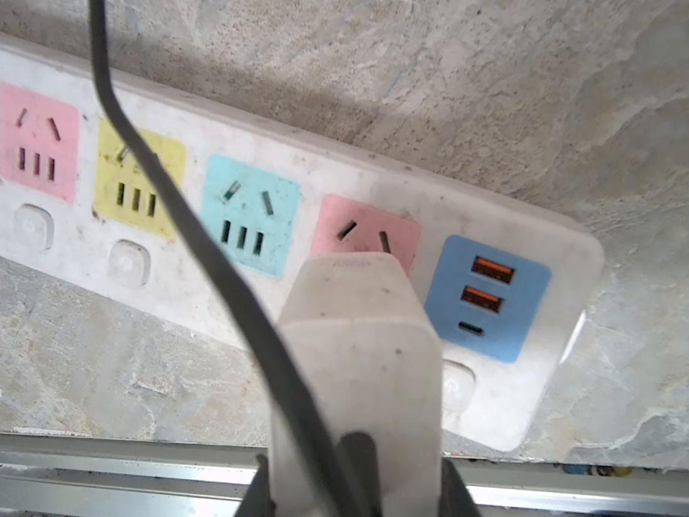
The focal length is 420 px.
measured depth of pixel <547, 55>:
5.5 inches
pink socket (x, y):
<368, 227>
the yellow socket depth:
6.1 inches
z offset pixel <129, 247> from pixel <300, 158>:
0.9 inches
